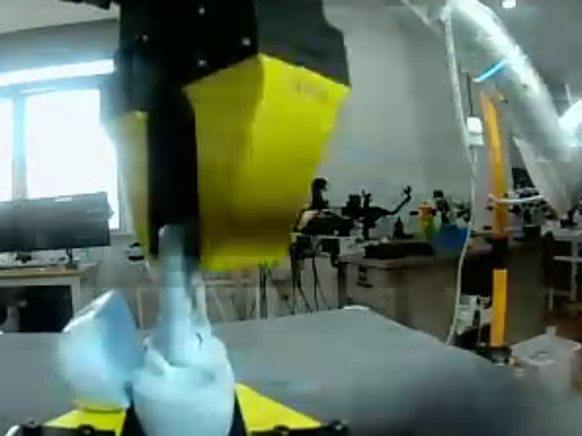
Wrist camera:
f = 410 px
the spot at pixel (430, 79) distance from lens = 3.25 m
the spot at pixel (237, 341) observed depth = 0.57 m
sensor-to-spot at pixel (315, 100) distance = 0.07 m
sensor-to-spot at pixel (172, 153) distance = 0.09 m
the spot at pixel (30, 311) camera distance = 1.78 m
the spot at pixel (73, 200) depth from viewpoint = 2.18 m
